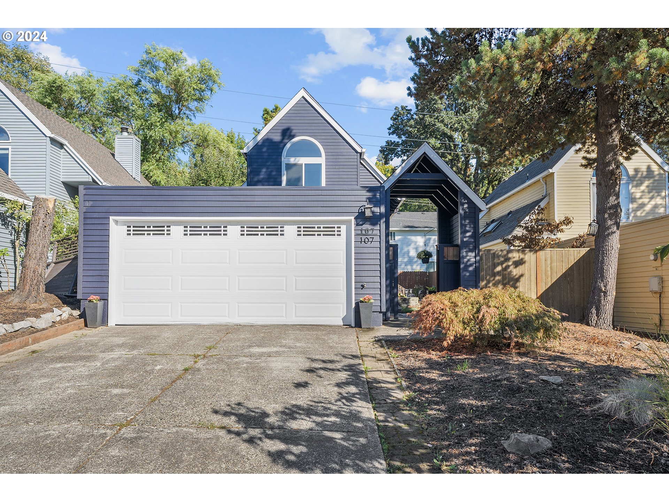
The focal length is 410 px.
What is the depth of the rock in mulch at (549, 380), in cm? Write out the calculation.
Endpoints: (539, 379), (562, 379)
Real span ≈ 27.3 cm
Apparent span = 562 - 539 = 23 px
Distance = focal length * real span / apparent span = 410 * 27.3 / 23 = 486.7 cm
